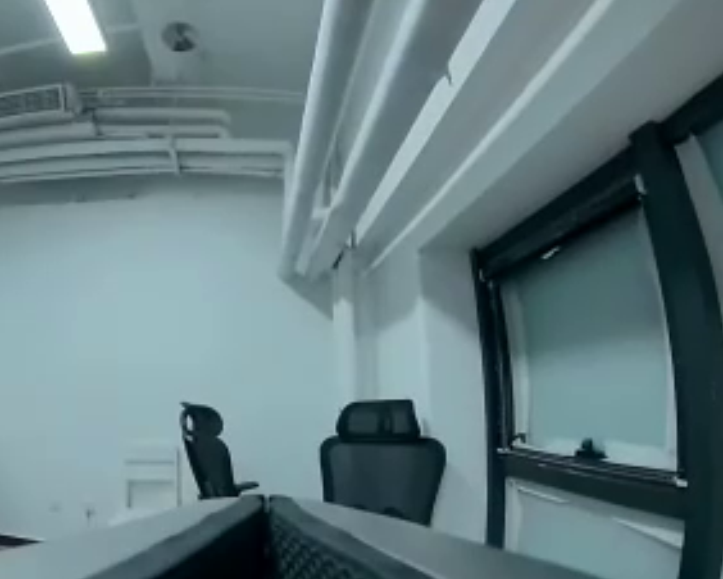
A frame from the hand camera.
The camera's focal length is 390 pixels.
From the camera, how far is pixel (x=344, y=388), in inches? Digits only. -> 83.3
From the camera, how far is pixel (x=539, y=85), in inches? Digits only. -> 36.8
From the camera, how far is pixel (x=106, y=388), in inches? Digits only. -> 82.8
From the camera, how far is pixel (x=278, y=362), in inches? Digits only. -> 97.1
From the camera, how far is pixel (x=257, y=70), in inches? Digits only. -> 94.4
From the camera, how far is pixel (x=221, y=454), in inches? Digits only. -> 59.2
